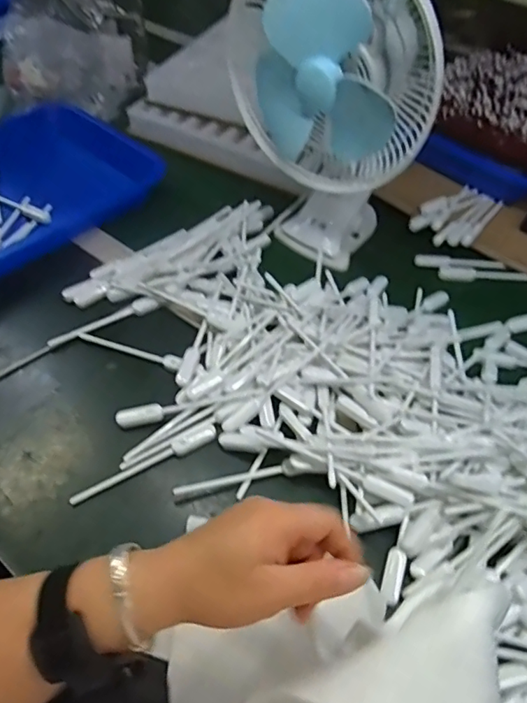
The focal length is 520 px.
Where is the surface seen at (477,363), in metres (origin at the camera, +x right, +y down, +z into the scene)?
(0.222, 0.016, 0.562)

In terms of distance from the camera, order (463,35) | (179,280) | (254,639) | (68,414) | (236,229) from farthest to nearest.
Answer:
(463,35) > (236,229) > (179,280) > (68,414) > (254,639)

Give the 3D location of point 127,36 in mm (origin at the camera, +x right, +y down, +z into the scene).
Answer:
(-235, -531, 937)

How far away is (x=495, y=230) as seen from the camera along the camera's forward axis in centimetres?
70.8

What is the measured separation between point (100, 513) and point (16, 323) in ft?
0.91

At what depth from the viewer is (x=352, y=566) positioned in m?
0.28

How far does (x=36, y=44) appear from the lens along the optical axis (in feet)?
2.69

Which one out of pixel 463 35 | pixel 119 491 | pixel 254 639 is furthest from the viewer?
pixel 463 35

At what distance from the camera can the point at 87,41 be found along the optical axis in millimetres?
870

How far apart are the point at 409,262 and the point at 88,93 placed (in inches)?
23.21

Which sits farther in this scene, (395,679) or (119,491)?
(119,491)

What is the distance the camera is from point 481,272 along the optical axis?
0.68 metres

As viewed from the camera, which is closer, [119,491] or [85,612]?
[85,612]

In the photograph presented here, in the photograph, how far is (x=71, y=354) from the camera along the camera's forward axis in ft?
1.81

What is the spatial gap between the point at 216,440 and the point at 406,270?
0.35 m

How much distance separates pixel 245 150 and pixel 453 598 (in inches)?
26.07

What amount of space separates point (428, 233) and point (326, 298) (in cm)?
20.1

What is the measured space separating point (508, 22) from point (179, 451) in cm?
122.2

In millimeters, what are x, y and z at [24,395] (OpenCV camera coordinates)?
(-245, 46, 517)

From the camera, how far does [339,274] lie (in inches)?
26.45

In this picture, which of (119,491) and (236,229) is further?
(236,229)

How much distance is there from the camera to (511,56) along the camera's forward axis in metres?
0.91

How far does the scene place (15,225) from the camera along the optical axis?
2.209 feet
